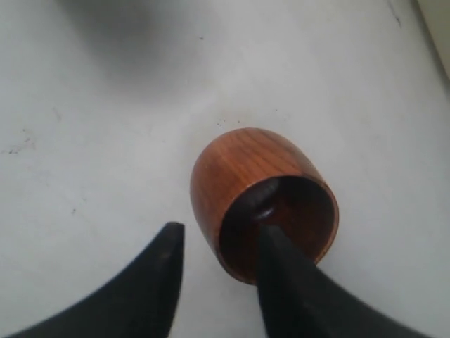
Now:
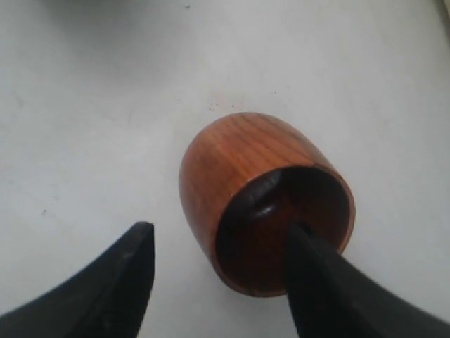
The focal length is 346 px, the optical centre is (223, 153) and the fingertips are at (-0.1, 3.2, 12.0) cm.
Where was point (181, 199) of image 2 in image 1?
[192, 201]
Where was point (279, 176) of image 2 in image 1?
[278, 183]
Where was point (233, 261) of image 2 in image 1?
[235, 254]
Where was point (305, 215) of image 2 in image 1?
[298, 217]
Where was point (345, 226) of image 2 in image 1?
[331, 227]
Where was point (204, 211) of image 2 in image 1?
[211, 211]
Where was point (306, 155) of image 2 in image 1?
[297, 166]
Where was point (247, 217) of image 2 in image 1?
[248, 217]
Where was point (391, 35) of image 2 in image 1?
[380, 56]
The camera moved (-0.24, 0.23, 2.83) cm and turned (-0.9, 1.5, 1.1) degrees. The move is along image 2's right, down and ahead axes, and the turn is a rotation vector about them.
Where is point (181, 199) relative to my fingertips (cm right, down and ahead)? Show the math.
Match in image 1: (192, 201)
Lens distortion: small
Without the rotation = (192, 201) rotated by (0.9, -1.5, -1.1) degrees = (184, 196)
Disparity in x = 184 − 181 = 3 px, too small to triangulate
Depth ≈ 18.0 cm
Right of the camera = (x − centre x) × depth / focal length = (181 − 223) × 18.0 / 346 = -2.2 cm
Down from the camera = (y − centre y) × depth / focal length = (199 − 153) × 18.0 / 346 = 2.4 cm
From the fingertips = (right, down, depth) − fingertips = (-2.2, 2.4, 18.0) − (-0.1, 3.2, 12.0) = (-2.1, -0.8, 6.0) cm
Between the fingers? no
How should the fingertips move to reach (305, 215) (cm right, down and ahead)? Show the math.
Match in image 1: (298, 217)
Lens distortion: small
Without the rotation = (298, 217) rotated by (0.9, -1.5, -1.1) degrees = (290, 210)
Disparity in x = 290 − 305 = -15 px
Pixels from centre = 290 − 223 = 67 px
Depth = (focal length × move right − pixels from centre × move ahead) / disparity = (346 × (-0.24) − 67 × 2.83) / (-15) = (-83.04 − 189.61) / (-15) = -272.65 / (-15) = 18.2 cm
Right of the camera = (x − centre x) × depth / focal length = (305 − 223) × 18.2 / 346 = 4.3 cm
Down from the camera = (y − centre y) × depth / focal length = (215 − 153) × 18.2 / 346 = 3.3 cm
From the fingertips = (right, down, depth) − fingertips = (4.3, 3.3, 18.2) − (-0.1, 3.2, 12.0) = (4.4, 0.1, 6.2) cm
Between the fingers? no
